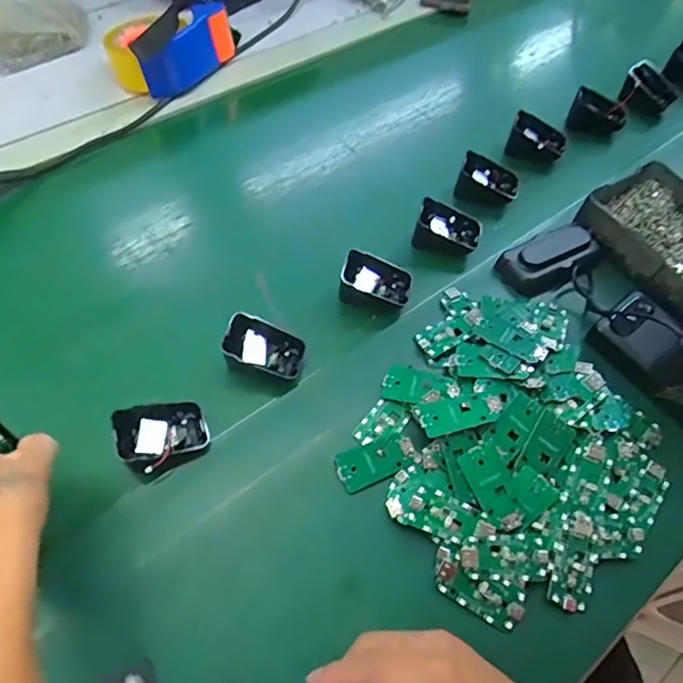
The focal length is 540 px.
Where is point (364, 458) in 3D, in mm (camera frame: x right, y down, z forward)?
(18, 94, 434)

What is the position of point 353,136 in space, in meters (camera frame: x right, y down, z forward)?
(0.015, -0.252, 0.669)

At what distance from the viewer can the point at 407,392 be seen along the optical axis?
0.46 meters

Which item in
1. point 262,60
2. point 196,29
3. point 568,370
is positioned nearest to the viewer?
point 568,370

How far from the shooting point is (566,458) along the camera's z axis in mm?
443

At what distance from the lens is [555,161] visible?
0.66 meters

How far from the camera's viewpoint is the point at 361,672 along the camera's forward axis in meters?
0.31

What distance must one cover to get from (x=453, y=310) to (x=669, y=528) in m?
0.25

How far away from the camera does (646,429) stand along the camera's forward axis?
1.553 feet

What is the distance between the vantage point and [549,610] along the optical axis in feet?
1.28

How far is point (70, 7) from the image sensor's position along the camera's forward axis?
72.1 centimetres

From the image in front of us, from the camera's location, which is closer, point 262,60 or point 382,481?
point 382,481

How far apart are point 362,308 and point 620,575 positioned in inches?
11.93

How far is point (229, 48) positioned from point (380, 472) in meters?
0.59

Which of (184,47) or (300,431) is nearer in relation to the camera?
(300,431)

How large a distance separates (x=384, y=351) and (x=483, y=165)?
0.27m

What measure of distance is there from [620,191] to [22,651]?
2.147ft

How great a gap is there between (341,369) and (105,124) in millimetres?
446

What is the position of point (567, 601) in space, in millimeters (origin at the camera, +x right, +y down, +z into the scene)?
(164, 189, 394)

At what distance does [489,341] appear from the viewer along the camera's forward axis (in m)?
0.48

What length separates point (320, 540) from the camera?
42.4 centimetres

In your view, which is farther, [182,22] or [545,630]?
[182,22]

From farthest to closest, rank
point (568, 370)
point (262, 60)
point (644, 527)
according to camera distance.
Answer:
point (262, 60), point (568, 370), point (644, 527)
